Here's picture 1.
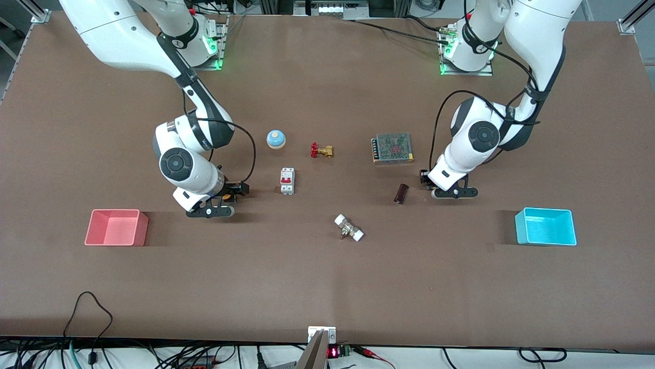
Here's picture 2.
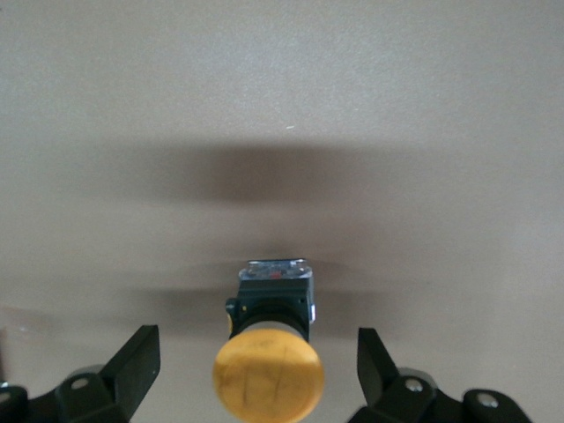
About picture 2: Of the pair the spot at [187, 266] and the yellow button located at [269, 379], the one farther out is the spot at [187, 266].
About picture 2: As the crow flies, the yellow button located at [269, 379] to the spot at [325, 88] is 12.9 cm.
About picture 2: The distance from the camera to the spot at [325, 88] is 16.5 cm.
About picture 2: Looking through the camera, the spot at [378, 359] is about 12.1 cm away.
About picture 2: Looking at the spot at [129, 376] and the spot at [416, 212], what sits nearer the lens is the spot at [129, 376].
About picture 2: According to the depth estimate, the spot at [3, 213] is 18.4 cm from the camera.
